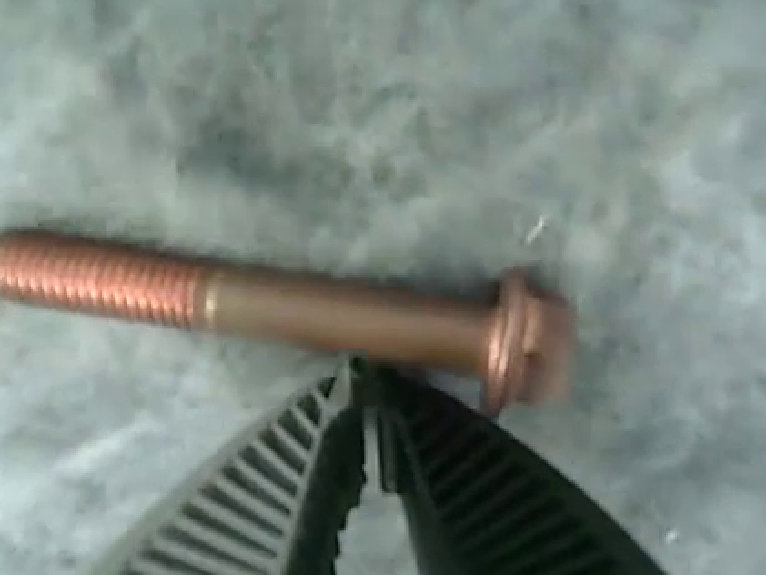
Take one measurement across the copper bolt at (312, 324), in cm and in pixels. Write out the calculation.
True span: about 8.0 cm
Endpoints: (7, 299), (571, 347)
Span in the image = sqrt((571 - 7)^2 + (347 - 299)^2) = 566 px
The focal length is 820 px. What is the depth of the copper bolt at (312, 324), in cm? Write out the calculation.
Depth = focal length * true span / span in the image = 820 * 8.0 / 566 = 11.6 cm
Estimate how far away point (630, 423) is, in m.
0.13
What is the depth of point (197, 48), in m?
0.10
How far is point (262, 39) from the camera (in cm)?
10.5
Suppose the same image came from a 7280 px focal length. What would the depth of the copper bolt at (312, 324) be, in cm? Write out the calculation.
Depth = focal length * true span / span in the image = 7280 * 8.0 / 566 = 102.9 cm
